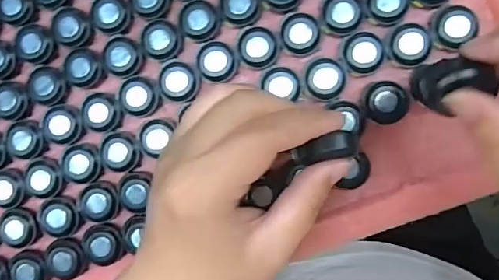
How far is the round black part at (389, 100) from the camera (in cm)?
29.6
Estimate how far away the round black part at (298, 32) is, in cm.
30.0
